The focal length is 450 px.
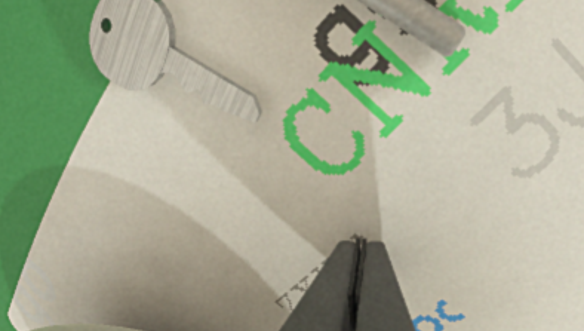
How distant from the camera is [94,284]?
155 millimetres

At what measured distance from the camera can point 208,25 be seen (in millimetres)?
103

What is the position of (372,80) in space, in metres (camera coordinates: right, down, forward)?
(0.018, -0.019, 0.097)

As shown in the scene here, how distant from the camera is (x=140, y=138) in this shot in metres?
0.122

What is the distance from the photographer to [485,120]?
9.3cm

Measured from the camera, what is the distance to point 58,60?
0.399ft

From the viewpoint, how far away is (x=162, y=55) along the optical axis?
0.349 ft

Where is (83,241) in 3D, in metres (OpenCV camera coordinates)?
(-0.073, 0.028, 0.147)

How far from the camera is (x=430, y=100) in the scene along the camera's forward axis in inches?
3.75

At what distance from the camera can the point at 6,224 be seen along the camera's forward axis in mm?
161
